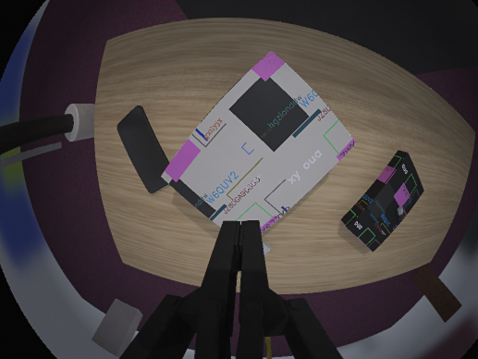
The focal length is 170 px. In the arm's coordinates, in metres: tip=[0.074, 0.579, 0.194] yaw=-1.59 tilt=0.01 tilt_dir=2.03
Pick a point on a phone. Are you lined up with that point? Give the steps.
Phone: at (143, 149)
Where the gripper would land: (247, 185)
Offset right in the picture ~ -0.182 m
Offset up in the picture ~ 0.045 m
Picture right, in the arm's axes = (cos(yaw), sin(yaw)) = (cos(-1.59), sin(-1.59)) = (-0.019, -1.000)
Picture up, in the arm's axes = (-sin(yaw), cos(yaw)) = (1.000, -0.019)
Move = offset right * picture right + offset up * picture up = -0.182 * (-0.019, -1.000) + 0.045 * (1.000, -0.019) = (0.048, 0.181) m
New position = tip + move = (0.074, 0.579) + (0.048, 0.181) = (0.122, 0.760) m
Distance to move = sqrt(0.048**2 + 0.181**2) = 0.187 m
Lined up (within 0.02 m)? 0.187 >= 0.02, so no
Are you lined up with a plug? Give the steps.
Plug: at (400, 213)
Where the gripper would land: (247, 185)
Offset right in the picture ~ 0.302 m
Offset up in the picture ~ -0.087 m
Picture right, in the arm's axes = (cos(yaw), sin(yaw)) = (cos(-1.59), sin(-1.59)) = (-0.019, -1.000)
Picture up, in the arm's axes = (-sin(yaw), cos(yaw)) = (1.000, -0.019)
Move = offset right * picture right + offset up * picture up = 0.302 * (-0.019, -1.000) + (-0.087) * (1.000, -0.019) = (-0.093, -0.300) m
New position = tip + move = (0.074, 0.579) + (-0.093, -0.300) = (-0.019, 0.279) m
Distance to move = sqrt((-0.093)**2 + (-0.300)**2) = 0.314 m
Lined up (within 0.02 m)? 0.314 >= 0.02, so no
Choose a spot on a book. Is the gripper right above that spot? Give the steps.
Book: at (385, 202)
Where the gripper would land: (247, 185)
Offset right in the picture ~ 0.253 m
Offset up in the picture ~ -0.061 m
Picture right, in the arm's axes = (cos(yaw), sin(yaw)) = (cos(-1.59), sin(-1.59)) = (-0.019, -1.000)
Picture up, in the arm's axes = (-sin(yaw), cos(yaw)) = (1.000, -0.019)
Move = offset right * picture right + offset up * picture up = 0.253 * (-0.019, -1.000) + (-0.061) * (1.000, -0.019) = (-0.066, -0.252) m
New position = tip + move = (0.074, 0.579) + (-0.066, -0.252) = (0.008, 0.327) m
Distance to move = sqrt((-0.066)**2 + (-0.252)**2) = 0.260 m
Lined up (within 0.02 m)? 0.260 >= 0.02, so no
